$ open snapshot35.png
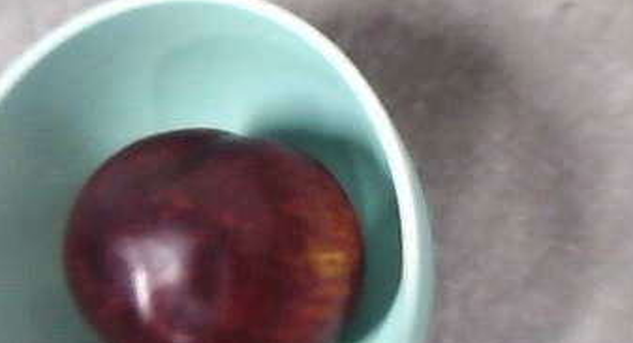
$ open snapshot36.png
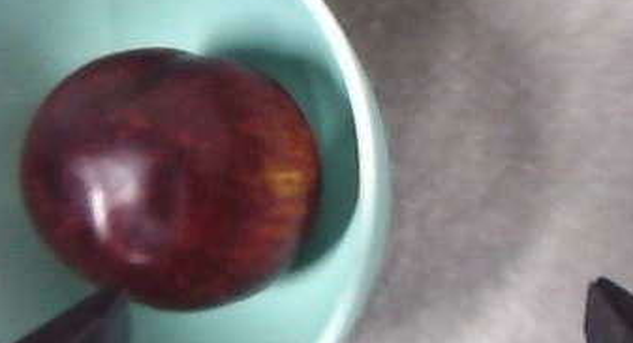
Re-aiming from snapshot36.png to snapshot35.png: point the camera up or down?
Up
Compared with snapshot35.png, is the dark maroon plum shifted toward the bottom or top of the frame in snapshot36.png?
Top
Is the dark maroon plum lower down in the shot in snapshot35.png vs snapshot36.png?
Yes
